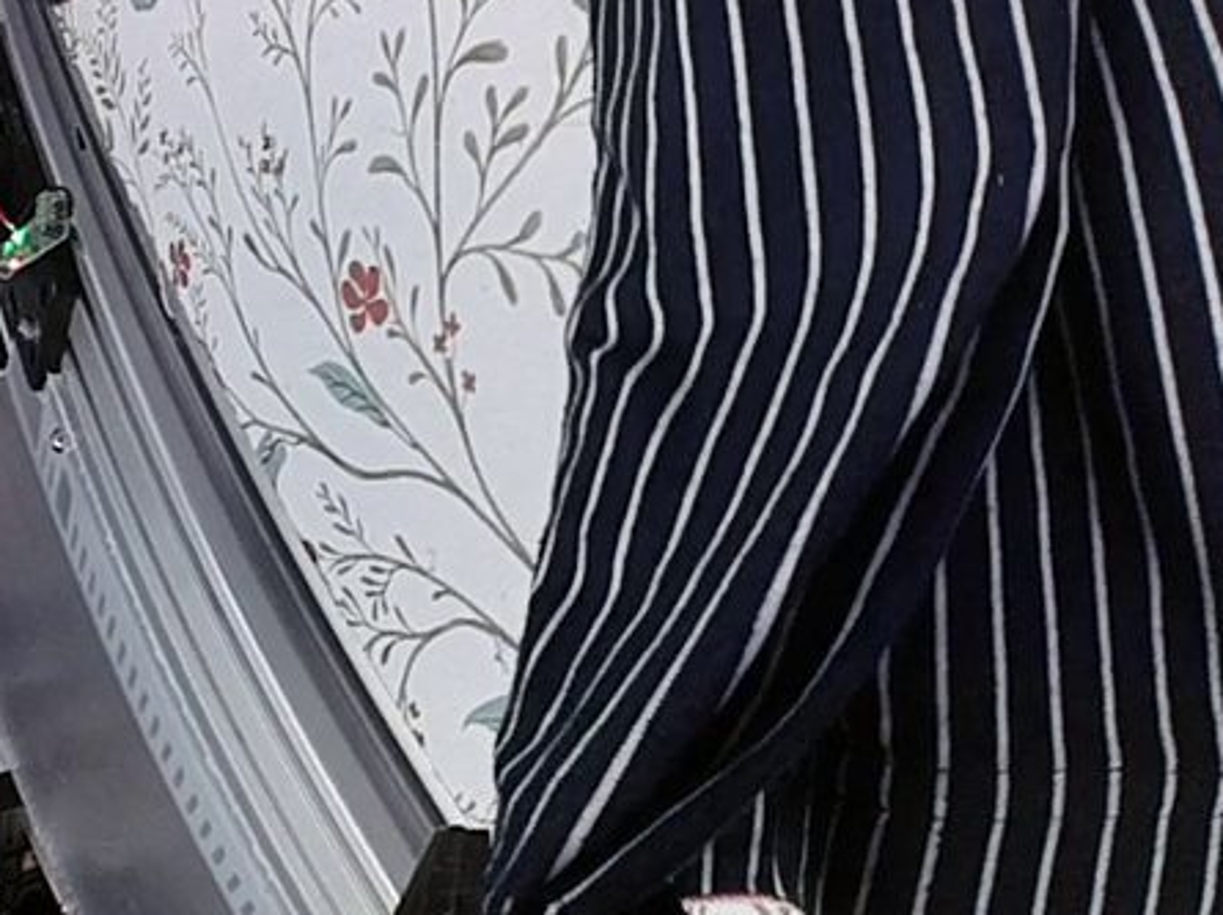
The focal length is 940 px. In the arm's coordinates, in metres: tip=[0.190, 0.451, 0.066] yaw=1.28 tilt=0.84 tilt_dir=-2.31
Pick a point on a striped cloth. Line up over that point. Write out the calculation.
Striped cloth: pixel (955, 627)
Where the gripper would land: (769, 710)
Offset right in the image ≈ 0.027 m
Offset up in the image ≈ 0.019 m
Image right, in the arm's axes = (cos(yaw), sin(yaw)) = (cos(1.28), sin(1.28)) = (0.287, 0.958)
Image up, in the arm's axes = (-sin(yaw), cos(yaw)) = (-0.958, 0.287)
Move = offset right × image right + offset up × image up = 0.027 × (0.287, 0.958) + 0.019 × (-0.958, 0.287) = (-0.010, 0.031) m
New position = tip + move = (0.190, 0.451) + (-0.010, 0.031) = (0.180, 0.482) m
Length of the move = √((-0.010)² + 0.031²) = 0.033 m
Lined up to begin with (within 0.02 m)? 0.033 ≥ 0.02, so no
